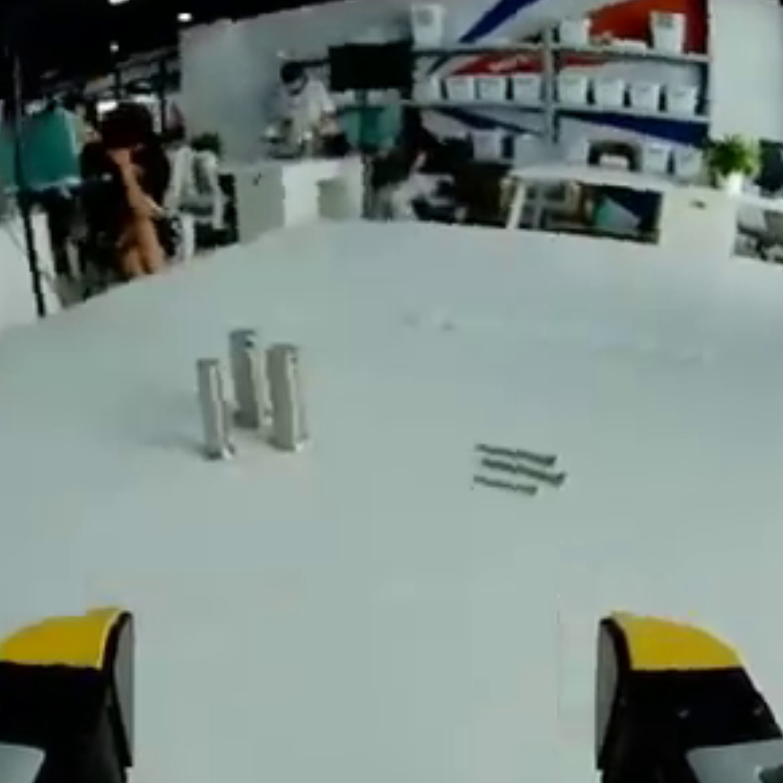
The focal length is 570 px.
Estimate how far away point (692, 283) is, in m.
0.88
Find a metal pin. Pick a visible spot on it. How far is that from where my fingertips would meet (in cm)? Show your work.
Where the fingertips would meet: at (353, 632), depth: about 12.5 cm
Metal pin: at (281, 359), depth: about 33.6 cm
Ahead = object depth - fingertip depth = 33.6 - 12.5 = 21.1 cm
Right of the fingertips: about -3.7 cm
Down from the fingertips: about -6.9 cm
Straight-line distance = sqrt(ahead^2 + right^2 + down^2) = sqrt(21.1^2 + (-3.7)^2 + (-6.9)^2) = 22.5 cm
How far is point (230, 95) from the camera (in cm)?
482.7
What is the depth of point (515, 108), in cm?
398.9
